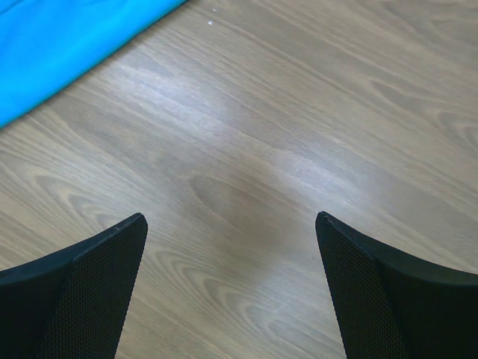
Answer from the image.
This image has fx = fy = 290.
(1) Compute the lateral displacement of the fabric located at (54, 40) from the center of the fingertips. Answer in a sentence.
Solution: The lateral move that lines the hand up with the fabric located at (54, 40) is 6.0 in to the left.
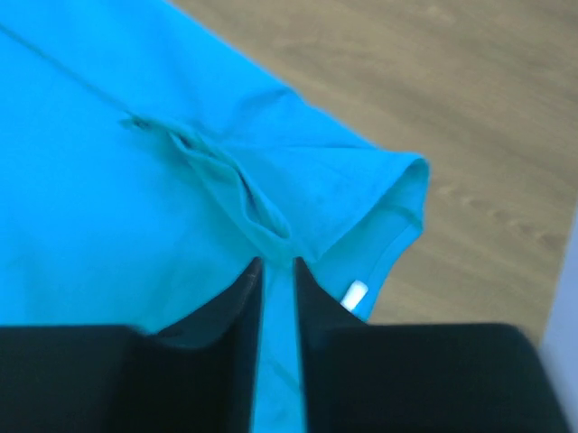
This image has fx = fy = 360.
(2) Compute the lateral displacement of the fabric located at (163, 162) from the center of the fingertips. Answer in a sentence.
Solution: The lateral move that lines the hand up with the fabric located at (163, 162) is 3.4 in to the left.
